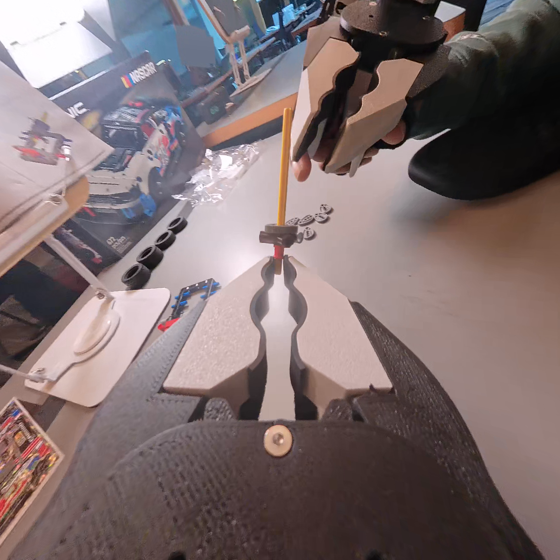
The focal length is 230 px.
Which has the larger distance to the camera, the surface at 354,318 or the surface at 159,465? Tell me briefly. the surface at 354,318
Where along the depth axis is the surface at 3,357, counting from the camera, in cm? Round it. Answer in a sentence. I'd say 146 cm.
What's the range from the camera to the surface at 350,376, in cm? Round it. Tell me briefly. Somewhere near 7 cm.
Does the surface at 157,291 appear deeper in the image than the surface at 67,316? No
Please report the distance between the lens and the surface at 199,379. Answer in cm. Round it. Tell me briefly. Around 7 cm.
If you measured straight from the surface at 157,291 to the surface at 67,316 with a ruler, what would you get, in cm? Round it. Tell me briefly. Close to 24 cm.
